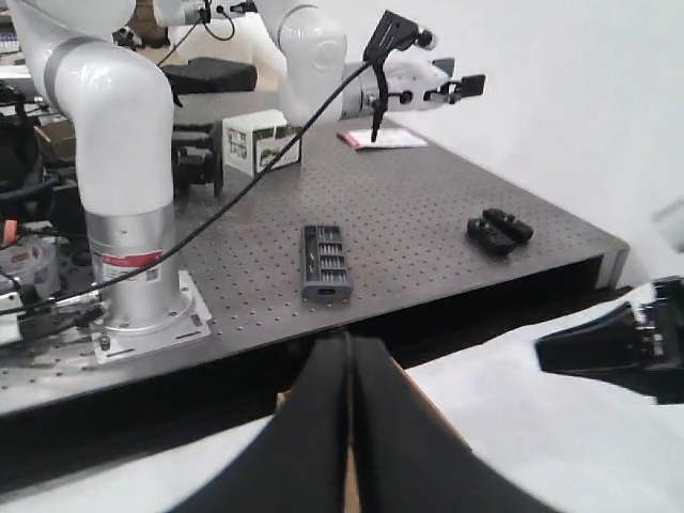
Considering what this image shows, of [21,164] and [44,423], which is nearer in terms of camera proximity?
[44,423]

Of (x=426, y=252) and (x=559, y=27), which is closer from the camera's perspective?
(x=426, y=252)

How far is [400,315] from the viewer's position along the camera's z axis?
734 mm

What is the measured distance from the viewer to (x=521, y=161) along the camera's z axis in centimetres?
110.7

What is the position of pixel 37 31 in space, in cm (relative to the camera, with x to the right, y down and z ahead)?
(-31.5, -20.9, 55.1)

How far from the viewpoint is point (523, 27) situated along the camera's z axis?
102.4 cm

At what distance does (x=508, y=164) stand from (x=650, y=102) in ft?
1.06

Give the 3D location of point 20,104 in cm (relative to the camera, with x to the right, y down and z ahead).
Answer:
(-58.7, -23.7, 97.3)

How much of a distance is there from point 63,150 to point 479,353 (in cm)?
84.5

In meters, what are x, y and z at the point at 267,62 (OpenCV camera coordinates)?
(-0.259, -0.591, 1.828)

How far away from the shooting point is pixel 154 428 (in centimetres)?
60.0

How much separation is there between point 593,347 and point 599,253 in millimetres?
570

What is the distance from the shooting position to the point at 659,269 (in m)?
0.90

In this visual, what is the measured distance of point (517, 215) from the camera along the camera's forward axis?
39.62 inches

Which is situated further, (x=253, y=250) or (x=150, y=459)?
(x=253, y=250)

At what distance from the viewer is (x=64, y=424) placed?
1.844 feet

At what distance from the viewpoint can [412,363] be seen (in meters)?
0.72

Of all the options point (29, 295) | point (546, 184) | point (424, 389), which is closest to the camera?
point (29, 295)

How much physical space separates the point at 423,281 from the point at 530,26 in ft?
1.86

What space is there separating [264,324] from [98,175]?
26.5 centimetres

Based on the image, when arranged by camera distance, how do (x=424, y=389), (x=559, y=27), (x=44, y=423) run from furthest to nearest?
1. (x=559, y=27)
2. (x=424, y=389)
3. (x=44, y=423)

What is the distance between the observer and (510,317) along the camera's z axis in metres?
0.83

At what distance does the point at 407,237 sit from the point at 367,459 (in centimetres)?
82.1
